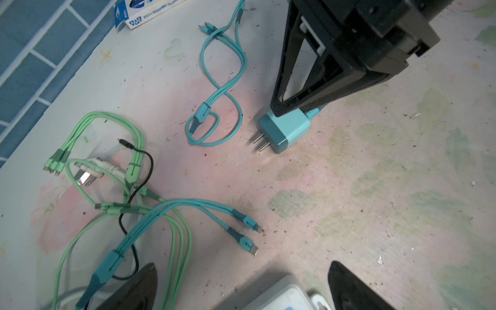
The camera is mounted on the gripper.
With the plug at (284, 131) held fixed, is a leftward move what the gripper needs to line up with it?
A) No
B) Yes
A

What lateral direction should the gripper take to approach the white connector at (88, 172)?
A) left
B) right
A

